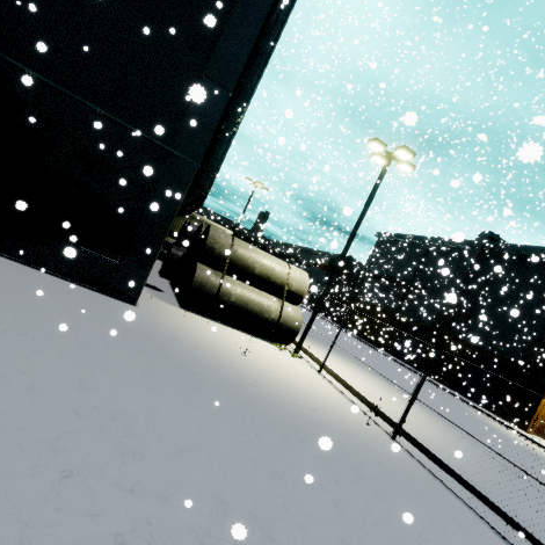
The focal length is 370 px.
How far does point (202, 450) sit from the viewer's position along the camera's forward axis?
551 centimetres

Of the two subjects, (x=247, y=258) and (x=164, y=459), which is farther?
(x=247, y=258)

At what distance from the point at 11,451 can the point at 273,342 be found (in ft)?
44.7

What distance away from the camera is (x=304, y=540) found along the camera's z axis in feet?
14.9

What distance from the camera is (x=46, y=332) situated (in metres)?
7.11

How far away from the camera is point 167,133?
11955mm

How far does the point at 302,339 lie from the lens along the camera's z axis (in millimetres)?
16753

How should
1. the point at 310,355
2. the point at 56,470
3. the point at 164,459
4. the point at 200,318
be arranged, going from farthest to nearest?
the point at 310,355, the point at 200,318, the point at 164,459, the point at 56,470

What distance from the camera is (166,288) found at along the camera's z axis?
18.5 meters

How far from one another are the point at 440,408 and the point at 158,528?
22579 mm

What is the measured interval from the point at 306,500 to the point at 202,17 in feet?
43.2

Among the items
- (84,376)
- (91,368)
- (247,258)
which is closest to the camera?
(84,376)

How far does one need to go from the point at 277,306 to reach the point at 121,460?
12.8m

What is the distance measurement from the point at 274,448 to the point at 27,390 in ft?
13.7

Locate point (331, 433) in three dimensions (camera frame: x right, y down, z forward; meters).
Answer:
(1.44, 3.97, 8.91)

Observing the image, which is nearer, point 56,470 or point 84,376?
point 56,470

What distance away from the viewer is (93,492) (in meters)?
3.75

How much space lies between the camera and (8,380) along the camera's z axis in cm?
500

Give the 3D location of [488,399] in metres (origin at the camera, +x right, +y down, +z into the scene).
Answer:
(19.92, 11.80, 33.83)

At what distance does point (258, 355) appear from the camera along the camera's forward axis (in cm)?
1341

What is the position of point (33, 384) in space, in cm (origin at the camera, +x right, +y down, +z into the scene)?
(-343, 162, 517)

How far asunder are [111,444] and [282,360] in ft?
33.8

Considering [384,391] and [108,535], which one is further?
[384,391]
